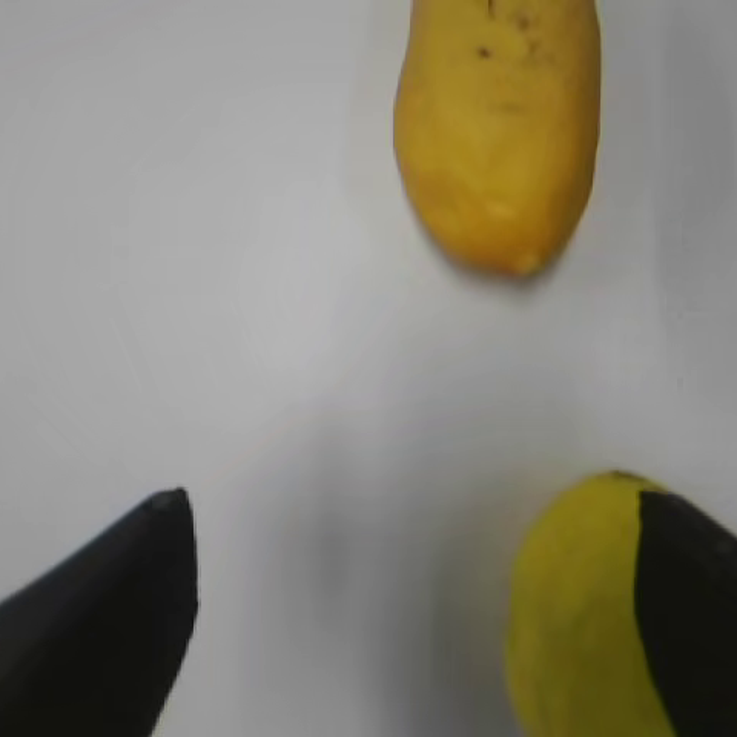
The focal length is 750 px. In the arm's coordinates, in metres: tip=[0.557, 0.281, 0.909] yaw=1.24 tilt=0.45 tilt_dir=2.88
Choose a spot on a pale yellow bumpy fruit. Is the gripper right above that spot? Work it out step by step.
Pale yellow bumpy fruit: pixel (501, 76)
Going straight down, the gripper lands at: (418, 474)
Gap right in the picture: about 0.022 m
Gap up in the picture: about 0.109 m
Picture right, in the arm's axes = (cos(yaw), sin(yaw)) = (cos(1.24), sin(1.24)) = (0.325, 0.946)
Picture up, in the arm's axes = (-sin(yaw), cos(yaw)) = (-0.946, 0.325)
Move = gap right * picture right + gap up * picture up = 0.022 * (0.325, 0.946) + 0.109 * (-0.946, 0.325) = (-0.096, 0.056) m
Target = tip + move = (0.557, 0.281) + (-0.096, 0.056) = (0.461, 0.337) m
Distance to move = sqrt((-0.096)^2 + 0.056^2) = 0.111 m
Lined up (within 0.02 m)? 0.111 >= 0.02, so no
